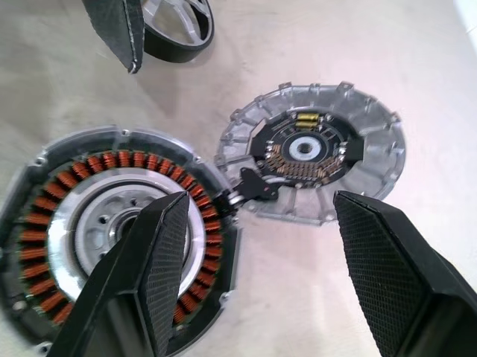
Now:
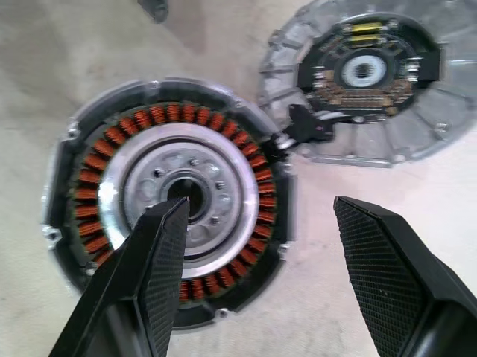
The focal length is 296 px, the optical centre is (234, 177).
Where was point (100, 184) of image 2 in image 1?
[55, 212]
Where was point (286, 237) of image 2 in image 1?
[229, 287]
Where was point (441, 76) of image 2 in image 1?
[363, 158]
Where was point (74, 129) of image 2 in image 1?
[43, 157]
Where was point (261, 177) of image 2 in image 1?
[211, 228]
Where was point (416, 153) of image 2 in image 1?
hidden
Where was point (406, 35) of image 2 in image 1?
[337, 126]
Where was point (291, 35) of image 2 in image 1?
[250, 114]
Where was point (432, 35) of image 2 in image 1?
[356, 128]
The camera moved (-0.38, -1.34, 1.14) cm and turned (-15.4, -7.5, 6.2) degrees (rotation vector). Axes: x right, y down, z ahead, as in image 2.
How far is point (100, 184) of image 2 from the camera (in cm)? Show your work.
Match in image 1: (55, 212)
Lens distortion: small
Without the rotation = (55, 212) rotated by (15.4, 7.5, -6.2) degrees = (105, 148)
Parallax in y = 148 − 184 = -36 px
Pixels from centre = 148 − 177 = -29 px
Depth = (focal length × move down − pixels from centre × move ahead) ÷ parallax = (296 × (-1.34) − (-29) × 1.14) ÷ (-36) = (-396.64 − (-33.06)) ÷ (-36) = -363.58 ÷ (-36) = 10.1 cm
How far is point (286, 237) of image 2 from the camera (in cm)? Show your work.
Match in image 1: (229, 287)
Lens distortion: small
Without the rotation = (229, 287) rotated by (15.4, 7.5, -6.2) degrees = (274, 201)
Parallax in y = 201 − 237 = -36 px
Pixels from centre = 201 − 177 = 24 px
Depth = (focal length × move down − pixels from centre × move ahead) ÷ parallax = (296 × (-1.34) − 24 × 1.14) ÷ (-36) = (-396.64 − 27.36) ÷ (-36) = -424 ÷ (-36) = 11.8 cm
